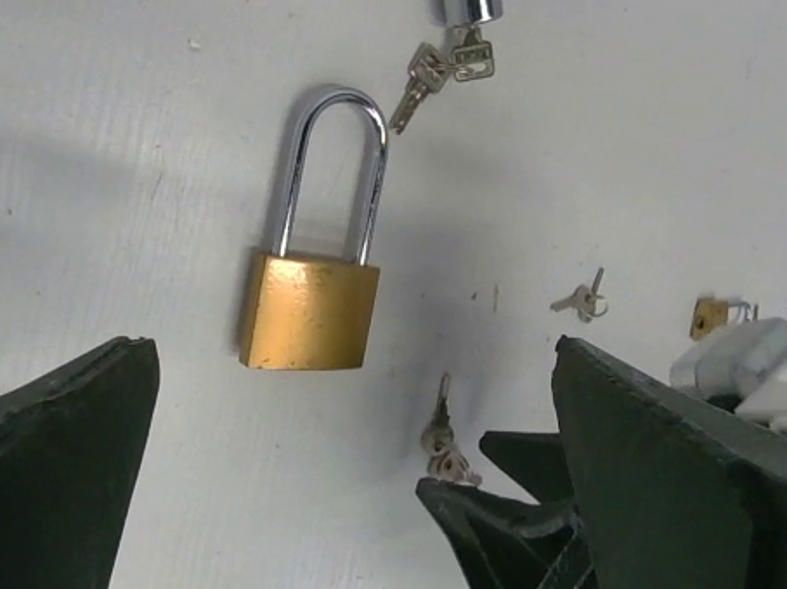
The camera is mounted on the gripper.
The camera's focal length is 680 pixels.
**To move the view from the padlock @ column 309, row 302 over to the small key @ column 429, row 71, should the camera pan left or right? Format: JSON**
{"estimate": "right"}

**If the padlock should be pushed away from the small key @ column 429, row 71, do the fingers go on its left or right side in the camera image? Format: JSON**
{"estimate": "right"}

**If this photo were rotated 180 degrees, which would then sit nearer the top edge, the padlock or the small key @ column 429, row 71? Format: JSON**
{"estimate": "the padlock"}

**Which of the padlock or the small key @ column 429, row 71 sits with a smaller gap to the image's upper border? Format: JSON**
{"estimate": "the small key"}

